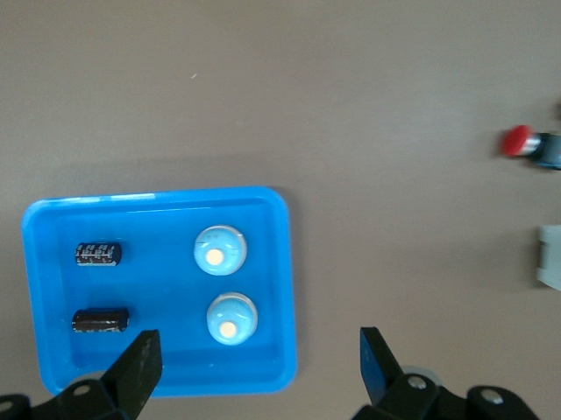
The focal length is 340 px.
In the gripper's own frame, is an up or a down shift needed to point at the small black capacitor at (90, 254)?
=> down
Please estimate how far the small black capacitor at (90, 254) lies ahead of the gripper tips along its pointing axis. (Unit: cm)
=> 25.4 cm
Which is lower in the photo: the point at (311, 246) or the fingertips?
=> the fingertips
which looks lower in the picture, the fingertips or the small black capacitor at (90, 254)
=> the fingertips
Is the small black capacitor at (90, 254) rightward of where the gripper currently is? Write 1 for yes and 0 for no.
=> 0
